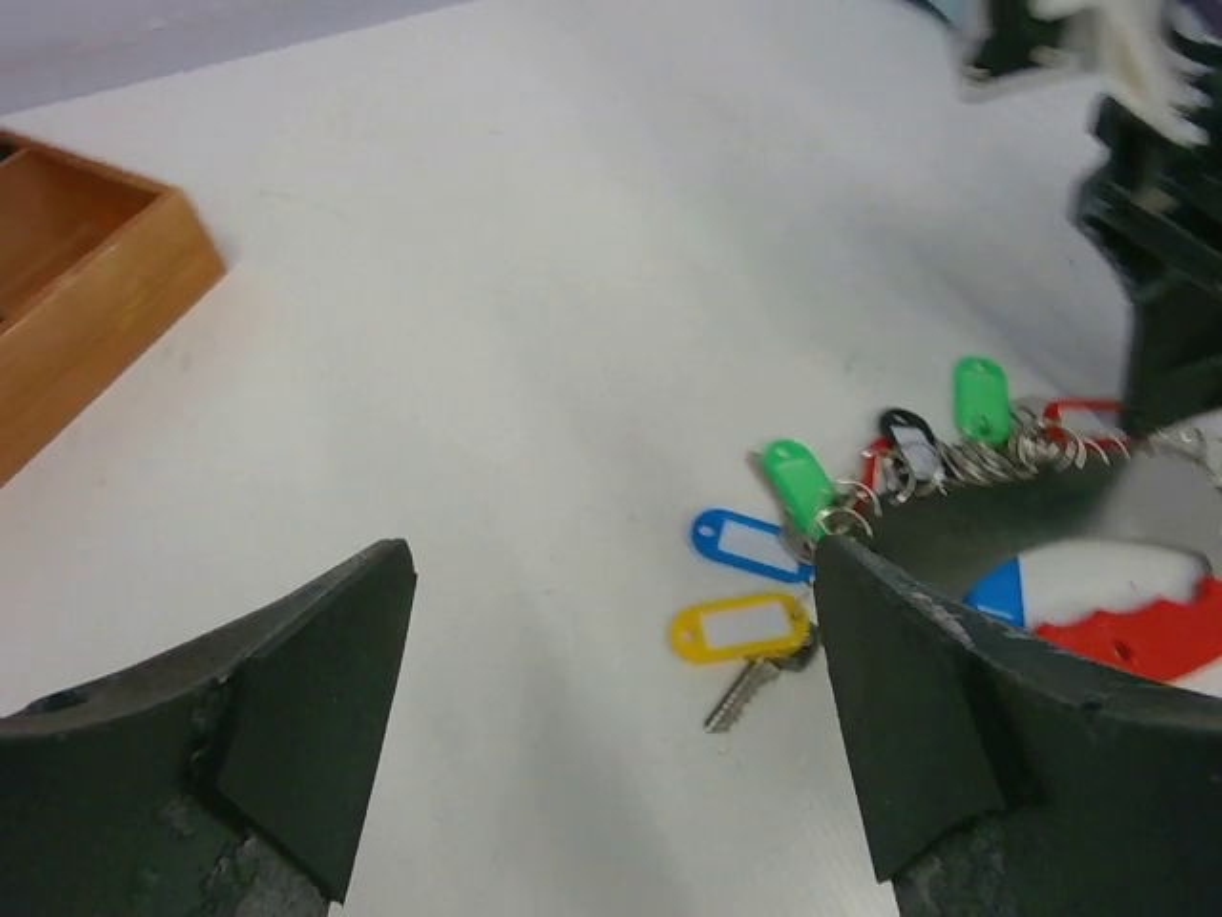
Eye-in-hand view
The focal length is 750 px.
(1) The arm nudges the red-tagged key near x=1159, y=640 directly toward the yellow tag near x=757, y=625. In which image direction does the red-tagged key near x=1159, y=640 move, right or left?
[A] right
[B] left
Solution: [B]
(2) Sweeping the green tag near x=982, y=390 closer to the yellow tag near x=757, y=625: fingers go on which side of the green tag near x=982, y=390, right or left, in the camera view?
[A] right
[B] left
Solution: [A]
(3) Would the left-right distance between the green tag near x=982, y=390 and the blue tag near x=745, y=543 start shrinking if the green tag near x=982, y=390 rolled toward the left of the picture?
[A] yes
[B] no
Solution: [A]
